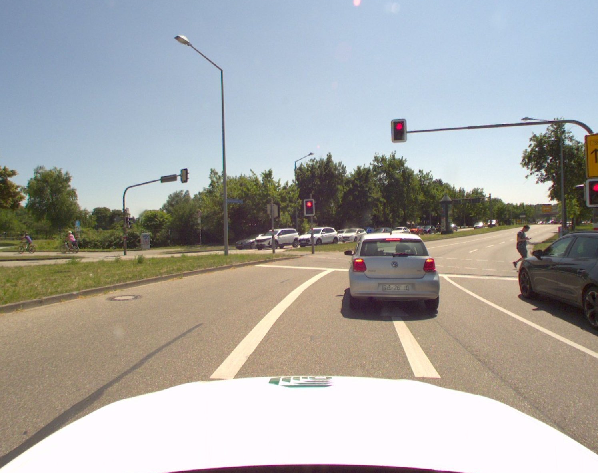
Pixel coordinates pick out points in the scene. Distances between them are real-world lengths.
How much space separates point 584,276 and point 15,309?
33.4 ft

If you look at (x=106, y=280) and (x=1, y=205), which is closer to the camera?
(x=106, y=280)

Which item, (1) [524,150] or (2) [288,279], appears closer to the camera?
(2) [288,279]

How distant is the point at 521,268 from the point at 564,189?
27.6m

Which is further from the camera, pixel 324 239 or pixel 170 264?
pixel 324 239

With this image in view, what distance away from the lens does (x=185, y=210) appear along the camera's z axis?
132 feet

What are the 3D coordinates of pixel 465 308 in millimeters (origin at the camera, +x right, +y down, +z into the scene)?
(3103, 1326, 7329)

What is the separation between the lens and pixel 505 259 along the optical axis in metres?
18.6

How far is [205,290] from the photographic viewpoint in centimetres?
1001

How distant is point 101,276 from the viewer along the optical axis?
457 inches

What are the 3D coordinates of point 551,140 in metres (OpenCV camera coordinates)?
(22.38, -8.46, 34.62)

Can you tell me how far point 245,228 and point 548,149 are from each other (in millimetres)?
31486

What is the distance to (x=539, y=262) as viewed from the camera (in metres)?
7.70

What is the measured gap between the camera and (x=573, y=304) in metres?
6.54

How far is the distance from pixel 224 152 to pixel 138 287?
10251 mm

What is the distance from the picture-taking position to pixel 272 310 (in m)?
7.45

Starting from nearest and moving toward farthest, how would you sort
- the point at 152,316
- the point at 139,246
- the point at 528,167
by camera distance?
the point at 152,316 → the point at 528,167 → the point at 139,246

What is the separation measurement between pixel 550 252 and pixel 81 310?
363 inches

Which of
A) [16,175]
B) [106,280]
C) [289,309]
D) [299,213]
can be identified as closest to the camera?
[289,309]

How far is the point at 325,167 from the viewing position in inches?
1896

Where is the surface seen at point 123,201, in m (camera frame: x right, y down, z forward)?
(-14.05, -2.79, 30.63)

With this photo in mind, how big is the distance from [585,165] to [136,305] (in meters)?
14.9

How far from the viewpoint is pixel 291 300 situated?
850 centimetres
